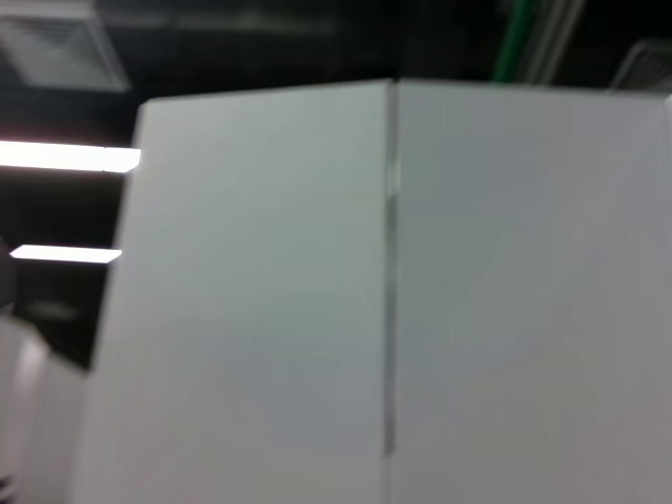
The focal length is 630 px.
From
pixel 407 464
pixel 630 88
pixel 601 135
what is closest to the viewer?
pixel 407 464

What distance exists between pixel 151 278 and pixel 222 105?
28.5 centimetres

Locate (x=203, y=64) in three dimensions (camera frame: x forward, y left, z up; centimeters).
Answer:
(319.7, 69.9, 95.1)

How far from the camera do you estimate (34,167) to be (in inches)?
143.83

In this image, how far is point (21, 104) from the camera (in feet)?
11.168

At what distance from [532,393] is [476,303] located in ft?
0.415

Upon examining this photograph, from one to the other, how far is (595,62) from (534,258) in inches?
101.31

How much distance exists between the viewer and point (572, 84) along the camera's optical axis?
10.639 ft

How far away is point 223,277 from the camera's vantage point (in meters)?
0.839

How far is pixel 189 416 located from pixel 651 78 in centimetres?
298.9

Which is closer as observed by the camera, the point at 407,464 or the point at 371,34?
the point at 407,464

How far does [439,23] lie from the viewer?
3133 mm

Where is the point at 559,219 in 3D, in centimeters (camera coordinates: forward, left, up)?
(86.0, -29.0, 4.7)

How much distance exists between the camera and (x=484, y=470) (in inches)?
28.63

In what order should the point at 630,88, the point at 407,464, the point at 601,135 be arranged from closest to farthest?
the point at 407,464, the point at 601,135, the point at 630,88

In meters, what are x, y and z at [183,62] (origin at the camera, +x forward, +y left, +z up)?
(3.172, 0.792, 0.953)

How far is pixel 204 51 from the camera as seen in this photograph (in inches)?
122.60

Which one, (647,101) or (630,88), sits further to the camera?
(630,88)

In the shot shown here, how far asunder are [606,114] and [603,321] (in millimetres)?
325

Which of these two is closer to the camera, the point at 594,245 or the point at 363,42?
the point at 594,245

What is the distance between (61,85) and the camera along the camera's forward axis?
3253mm

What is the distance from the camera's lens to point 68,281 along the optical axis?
4678 mm

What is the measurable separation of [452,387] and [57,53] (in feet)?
9.587
